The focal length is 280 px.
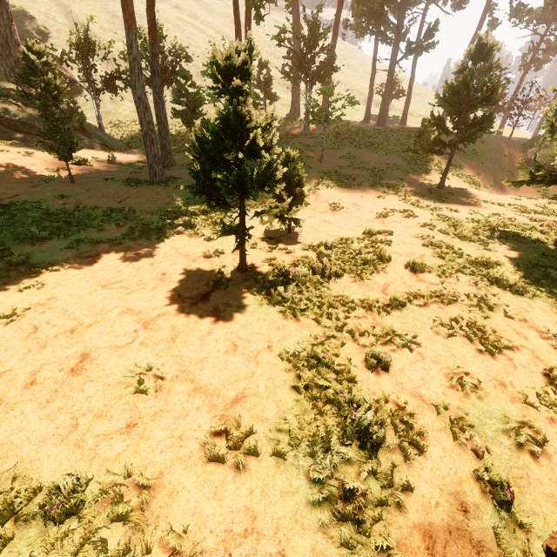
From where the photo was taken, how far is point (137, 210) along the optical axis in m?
14.8

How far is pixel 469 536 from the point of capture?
3.82 meters

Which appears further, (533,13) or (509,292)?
(533,13)

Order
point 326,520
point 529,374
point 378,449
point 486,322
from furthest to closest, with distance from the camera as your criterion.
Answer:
point 486,322 > point 529,374 > point 378,449 > point 326,520

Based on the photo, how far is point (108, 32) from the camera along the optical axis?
133 feet

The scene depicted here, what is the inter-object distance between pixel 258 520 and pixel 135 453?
1914 millimetres

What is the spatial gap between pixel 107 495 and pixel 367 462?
3547 millimetres

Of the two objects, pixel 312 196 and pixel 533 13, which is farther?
pixel 533 13

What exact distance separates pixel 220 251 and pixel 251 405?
7010 millimetres

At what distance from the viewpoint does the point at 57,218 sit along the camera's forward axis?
41.2ft

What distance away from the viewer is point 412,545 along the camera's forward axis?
11.9 ft

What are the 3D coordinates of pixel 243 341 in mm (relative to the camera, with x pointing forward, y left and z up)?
(6418, 812, -1454)

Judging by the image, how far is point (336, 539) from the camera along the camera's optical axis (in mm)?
3467

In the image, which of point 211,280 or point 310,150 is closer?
point 211,280

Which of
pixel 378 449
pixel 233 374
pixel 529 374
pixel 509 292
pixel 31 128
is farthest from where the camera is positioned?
pixel 31 128

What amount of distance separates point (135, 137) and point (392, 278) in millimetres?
31140

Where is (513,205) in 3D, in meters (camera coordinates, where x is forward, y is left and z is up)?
(19.22, -16.25, 5.01)

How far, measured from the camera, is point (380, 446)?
4.47m

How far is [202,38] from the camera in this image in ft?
151

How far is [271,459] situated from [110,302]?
561 cm

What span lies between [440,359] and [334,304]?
2.84 m

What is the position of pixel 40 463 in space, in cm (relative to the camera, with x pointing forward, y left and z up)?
(366, 313, -243)

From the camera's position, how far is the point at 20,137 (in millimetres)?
20875
